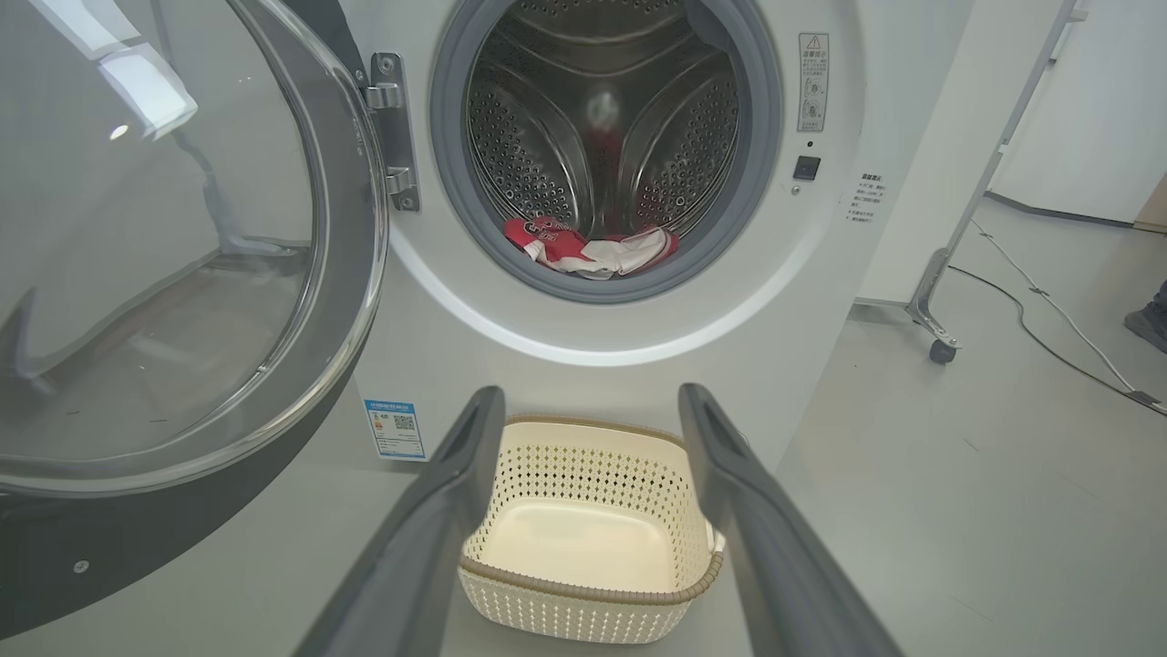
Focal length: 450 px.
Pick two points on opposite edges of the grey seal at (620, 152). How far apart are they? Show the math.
Real size ≈ 29.5 cm
Edges: (434, 152), (778, 152)
Size in the image = 778 - 434 = 344 px
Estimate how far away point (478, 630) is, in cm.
45.1
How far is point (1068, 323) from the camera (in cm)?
133.5
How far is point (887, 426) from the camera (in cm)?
94.1
